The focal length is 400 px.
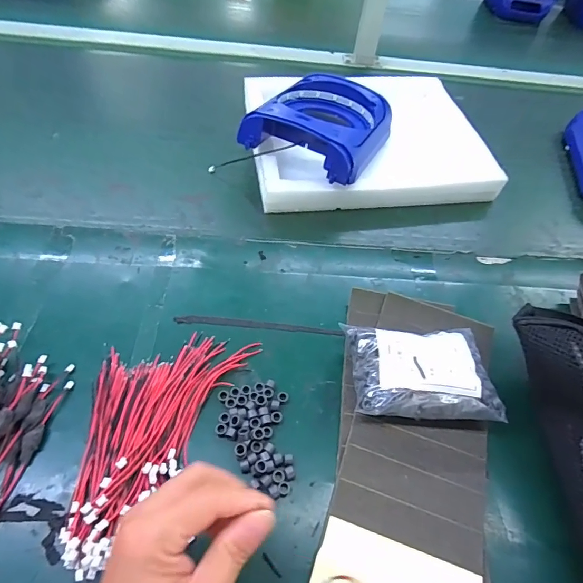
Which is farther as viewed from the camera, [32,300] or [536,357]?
[32,300]

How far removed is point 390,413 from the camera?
35.6cm

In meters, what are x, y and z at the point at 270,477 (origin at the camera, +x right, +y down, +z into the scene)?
(-0.017, 0.155, 0.331)

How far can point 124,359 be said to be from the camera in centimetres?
39.2

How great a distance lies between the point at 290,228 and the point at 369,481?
32.0 centimetres

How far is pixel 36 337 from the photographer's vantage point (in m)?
0.39

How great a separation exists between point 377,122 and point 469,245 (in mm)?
219

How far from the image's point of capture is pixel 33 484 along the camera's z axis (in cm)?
32.1

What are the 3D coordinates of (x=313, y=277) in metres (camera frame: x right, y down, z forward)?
(0.026, -0.017, 0.476)

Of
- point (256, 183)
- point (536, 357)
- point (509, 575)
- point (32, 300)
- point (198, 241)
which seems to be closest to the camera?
point (509, 575)

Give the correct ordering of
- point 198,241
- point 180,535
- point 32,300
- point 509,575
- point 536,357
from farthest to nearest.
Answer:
point 198,241
point 32,300
point 536,357
point 509,575
point 180,535

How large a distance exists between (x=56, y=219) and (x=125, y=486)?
34.0 cm

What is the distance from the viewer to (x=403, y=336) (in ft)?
1.23

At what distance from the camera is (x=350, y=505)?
12.94 inches

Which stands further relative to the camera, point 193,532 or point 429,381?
point 429,381

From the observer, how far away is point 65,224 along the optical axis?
0.49 m

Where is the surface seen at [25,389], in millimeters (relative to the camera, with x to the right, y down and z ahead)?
(-231, 85, 345)

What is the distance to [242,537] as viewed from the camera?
22.6 centimetres

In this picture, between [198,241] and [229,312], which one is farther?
[198,241]

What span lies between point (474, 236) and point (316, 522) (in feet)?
1.40

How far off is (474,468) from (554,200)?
485mm

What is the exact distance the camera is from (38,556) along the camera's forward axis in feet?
0.95

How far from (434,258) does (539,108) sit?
20.17 inches
